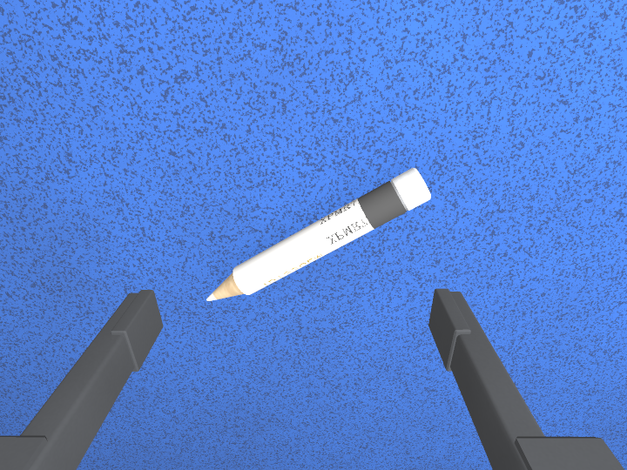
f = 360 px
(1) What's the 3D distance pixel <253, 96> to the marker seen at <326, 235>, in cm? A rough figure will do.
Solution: 7
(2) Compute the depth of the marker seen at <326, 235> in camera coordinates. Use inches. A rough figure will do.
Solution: 7
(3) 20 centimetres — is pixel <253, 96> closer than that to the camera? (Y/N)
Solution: Y.
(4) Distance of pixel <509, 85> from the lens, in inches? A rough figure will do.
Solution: 6
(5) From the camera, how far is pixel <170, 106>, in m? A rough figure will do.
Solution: 0.15
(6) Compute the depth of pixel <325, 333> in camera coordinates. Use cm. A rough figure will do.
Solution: 22
